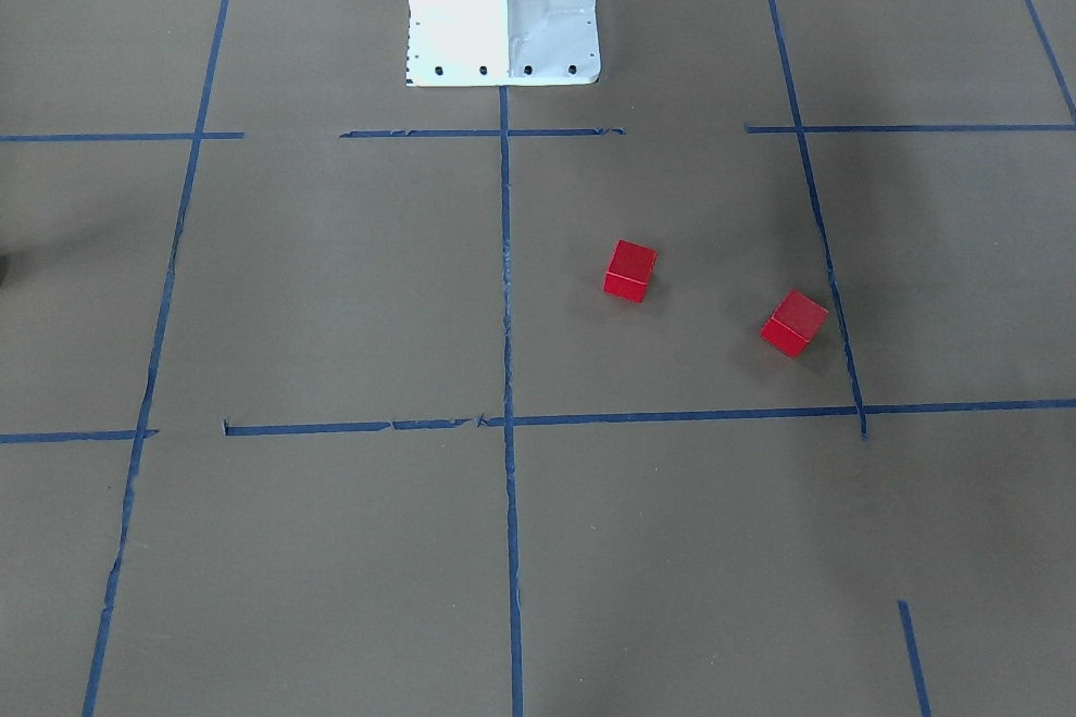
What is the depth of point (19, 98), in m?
0.98
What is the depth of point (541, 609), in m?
0.75
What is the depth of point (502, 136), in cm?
99.6
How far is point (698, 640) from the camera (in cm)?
75.3
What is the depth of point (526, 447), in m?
0.82
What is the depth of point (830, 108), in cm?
103.6
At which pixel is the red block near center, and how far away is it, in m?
(629, 272), 0.862 m
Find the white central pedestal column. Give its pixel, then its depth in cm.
(484, 9), 100.2 cm
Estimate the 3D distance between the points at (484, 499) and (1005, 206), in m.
0.77
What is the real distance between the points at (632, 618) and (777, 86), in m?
0.74
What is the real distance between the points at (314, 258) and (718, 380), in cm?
50.7
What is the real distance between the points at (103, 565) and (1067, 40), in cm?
143.7
